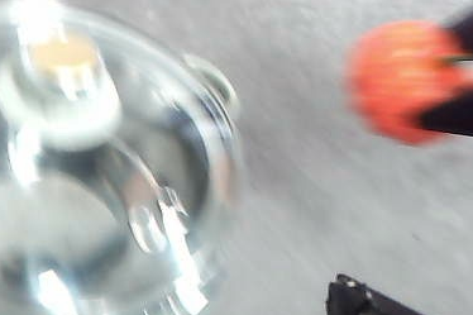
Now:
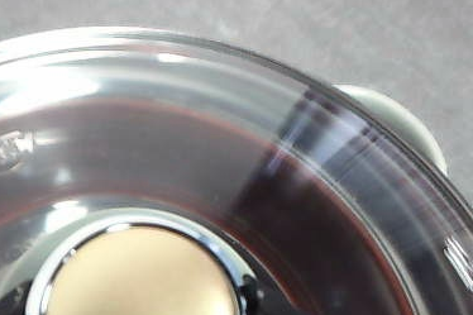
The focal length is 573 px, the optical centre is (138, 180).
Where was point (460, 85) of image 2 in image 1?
[285, 116]
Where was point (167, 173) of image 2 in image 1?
hidden
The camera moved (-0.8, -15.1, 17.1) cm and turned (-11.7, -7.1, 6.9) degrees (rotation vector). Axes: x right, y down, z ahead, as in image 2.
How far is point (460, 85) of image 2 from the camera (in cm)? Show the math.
Same point in image 1: (285, 116)
Lens distortion: small
With the camera's turn undone = (285, 116) rotated by (11.7, 7.1, -6.9) degrees = (356, -36)
Disparity in y = -36 - 85 = -121 px
Pixels from centre = -36 - 180 = -216 px
Depth = (focal length * move down - pixels from centre * move ahead) / disparity = (573 * (-15.1) - (-216) * 17.1) / (-121) = (-8652.3 - (-3693.6)) / (-121) = -4958.7 / (-121) = 41.0 cm
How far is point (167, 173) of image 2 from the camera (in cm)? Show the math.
Same point in image 1: hidden, so can't triangulate
Estimated depth: about 19.7 cm
